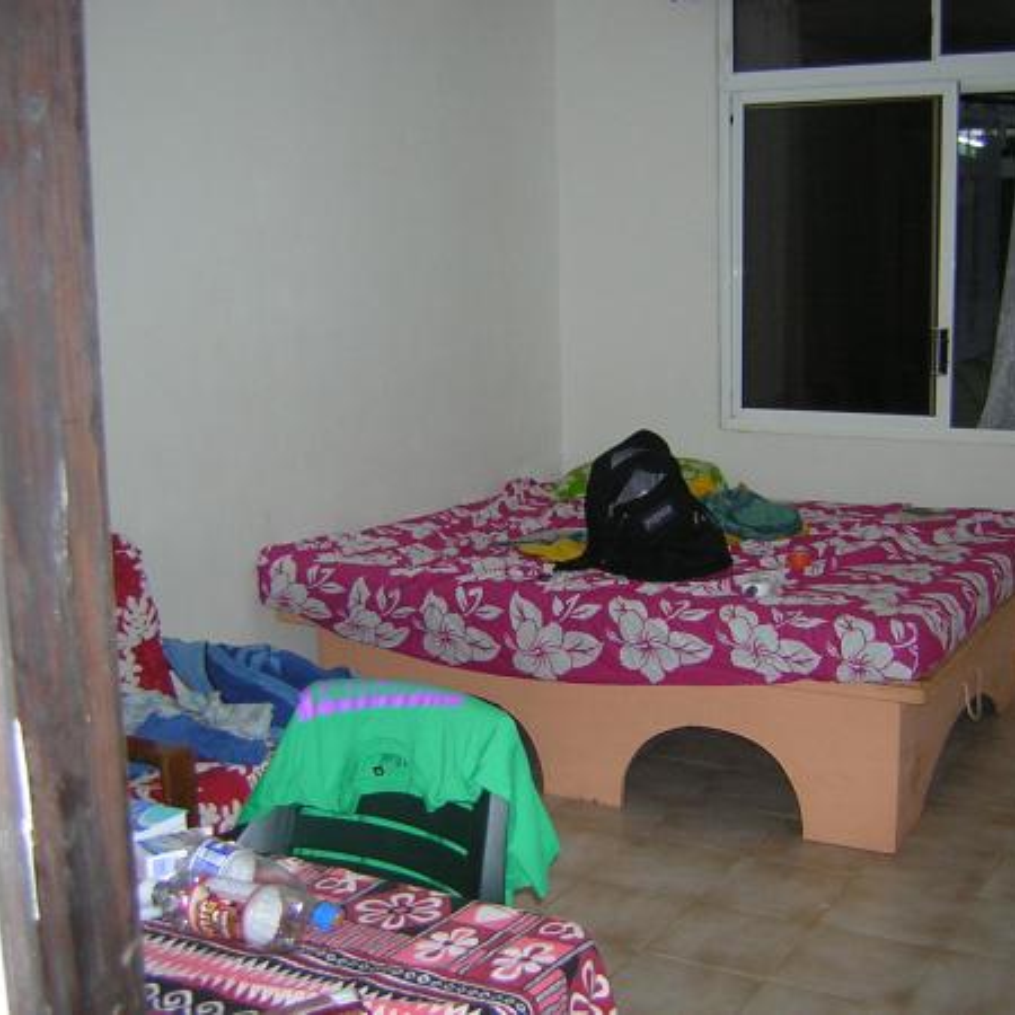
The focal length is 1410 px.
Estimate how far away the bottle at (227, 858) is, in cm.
174.5
